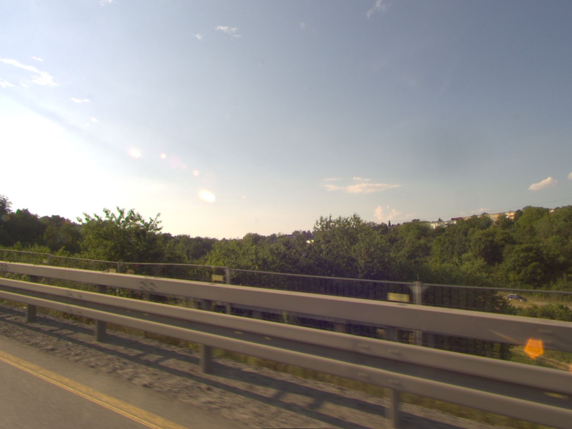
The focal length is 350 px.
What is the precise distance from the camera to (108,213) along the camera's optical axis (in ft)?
69.6

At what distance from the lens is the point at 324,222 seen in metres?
34.3

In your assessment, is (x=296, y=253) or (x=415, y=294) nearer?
(x=296, y=253)

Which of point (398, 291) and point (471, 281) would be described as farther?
point (471, 281)

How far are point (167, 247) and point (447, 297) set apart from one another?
23890 mm

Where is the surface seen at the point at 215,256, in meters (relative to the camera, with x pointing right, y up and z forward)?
(-5.74, -3.26, 28.58)

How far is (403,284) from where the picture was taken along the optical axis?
2868cm

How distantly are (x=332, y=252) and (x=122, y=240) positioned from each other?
1342 centimetres

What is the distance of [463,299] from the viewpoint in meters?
29.4

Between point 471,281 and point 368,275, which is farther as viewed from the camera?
point 471,281

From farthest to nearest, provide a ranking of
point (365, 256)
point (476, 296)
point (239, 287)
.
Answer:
1. point (476, 296)
2. point (365, 256)
3. point (239, 287)

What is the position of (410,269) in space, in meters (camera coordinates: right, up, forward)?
(10.56, -4.46, 29.53)

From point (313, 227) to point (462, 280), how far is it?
14.3 m

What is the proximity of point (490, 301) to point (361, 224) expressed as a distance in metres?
13.1

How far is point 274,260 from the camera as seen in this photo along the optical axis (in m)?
25.7

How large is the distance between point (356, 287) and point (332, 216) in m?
11.3

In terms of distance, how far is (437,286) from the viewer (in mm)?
32244

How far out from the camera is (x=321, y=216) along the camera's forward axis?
34.1 meters

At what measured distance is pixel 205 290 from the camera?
849 inches

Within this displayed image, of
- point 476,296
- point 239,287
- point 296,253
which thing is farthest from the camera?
point 476,296

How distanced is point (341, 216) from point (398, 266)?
748cm

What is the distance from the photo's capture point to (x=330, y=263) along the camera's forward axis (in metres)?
23.8

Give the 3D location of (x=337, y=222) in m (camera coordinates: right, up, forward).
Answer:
(4.79, -0.77, 32.56)
